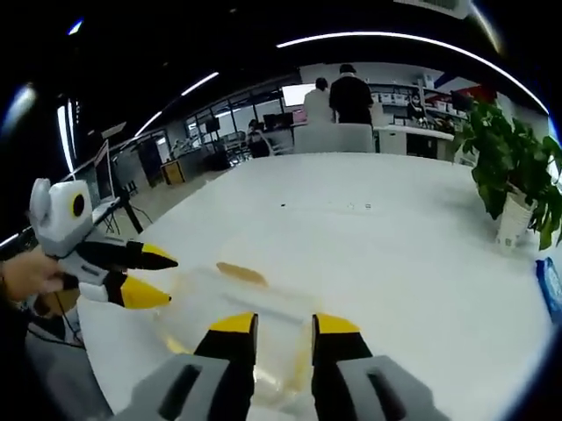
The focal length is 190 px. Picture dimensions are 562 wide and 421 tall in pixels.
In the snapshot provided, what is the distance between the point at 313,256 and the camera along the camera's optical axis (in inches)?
11.76

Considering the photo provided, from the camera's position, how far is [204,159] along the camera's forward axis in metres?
4.425

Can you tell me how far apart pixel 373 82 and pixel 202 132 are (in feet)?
15.291

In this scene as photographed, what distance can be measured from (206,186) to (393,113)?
11.953ft

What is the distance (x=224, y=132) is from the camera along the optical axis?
4539mm

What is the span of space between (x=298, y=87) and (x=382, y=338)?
2.720 metres

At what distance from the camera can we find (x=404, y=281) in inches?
8.42

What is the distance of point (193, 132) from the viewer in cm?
464.9

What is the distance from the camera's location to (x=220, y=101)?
404.3 cm

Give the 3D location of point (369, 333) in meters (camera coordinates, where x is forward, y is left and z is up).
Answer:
(0.168, -0.100, -0.127)

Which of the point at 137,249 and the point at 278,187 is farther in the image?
the point at 278,187

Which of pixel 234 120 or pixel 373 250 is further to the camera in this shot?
pixel 234 120

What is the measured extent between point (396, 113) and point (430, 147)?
49.49 inches

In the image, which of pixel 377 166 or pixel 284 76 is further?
pixel 284 76

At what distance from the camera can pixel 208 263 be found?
0.326 meters

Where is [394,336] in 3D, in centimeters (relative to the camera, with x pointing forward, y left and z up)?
(15.5, -12.9, -13.0)

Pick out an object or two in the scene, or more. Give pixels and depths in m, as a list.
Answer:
- container [277,335]: 0.192 m

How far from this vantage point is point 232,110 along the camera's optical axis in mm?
4119
